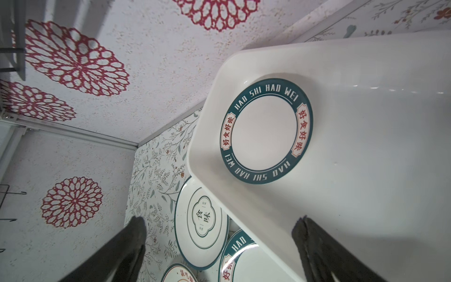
### How far sideways must you move the gripper to be aligned with the teal-lettered plate at (246, 264)?
3.8 cm to the right

### How far ahead along the tool axis is the teal-lettered plate at (246, 264) from the TCP?
Around 8.9 cm

### wrist camera vertical offset from the gripper axis to the teal-lettered plate at (246, 264)
21.4 cm down

